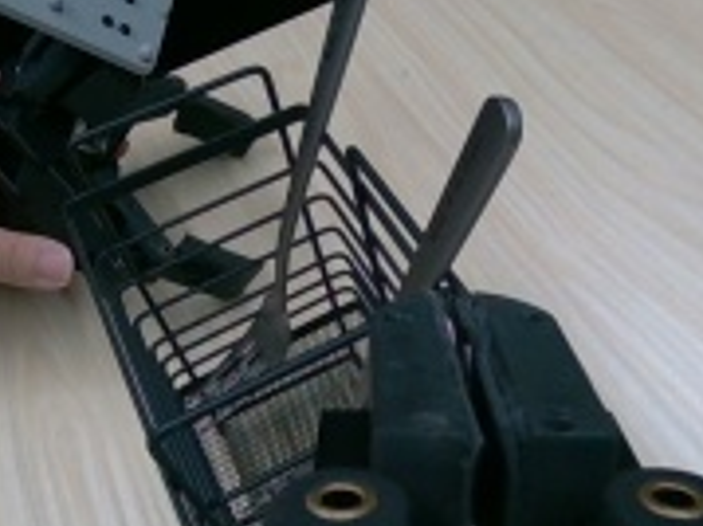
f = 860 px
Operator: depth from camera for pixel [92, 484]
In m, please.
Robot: 0.346 m
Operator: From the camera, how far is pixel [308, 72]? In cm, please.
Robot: 49.3 cm
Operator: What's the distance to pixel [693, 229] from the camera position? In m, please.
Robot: 0.373 m
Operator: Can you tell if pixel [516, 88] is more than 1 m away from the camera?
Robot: no
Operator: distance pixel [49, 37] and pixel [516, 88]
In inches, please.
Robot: 9.2 in
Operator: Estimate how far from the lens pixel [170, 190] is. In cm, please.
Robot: 45.5 cm
